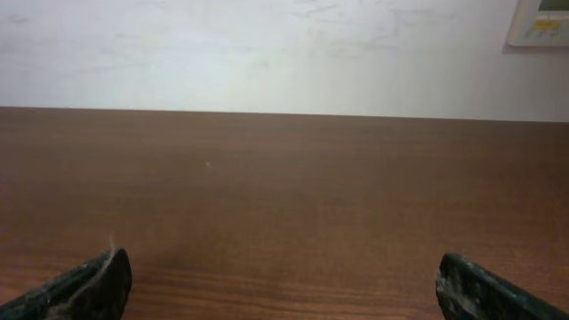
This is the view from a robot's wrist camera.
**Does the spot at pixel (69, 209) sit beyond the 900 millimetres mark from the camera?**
no

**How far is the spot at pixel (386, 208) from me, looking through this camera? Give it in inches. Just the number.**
15.0

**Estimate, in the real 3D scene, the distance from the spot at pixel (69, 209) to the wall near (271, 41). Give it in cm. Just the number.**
40.3

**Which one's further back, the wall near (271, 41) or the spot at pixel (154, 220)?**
wall near (271, 41)

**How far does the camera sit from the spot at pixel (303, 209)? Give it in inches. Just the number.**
14.9

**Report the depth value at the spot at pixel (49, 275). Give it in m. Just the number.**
0.297

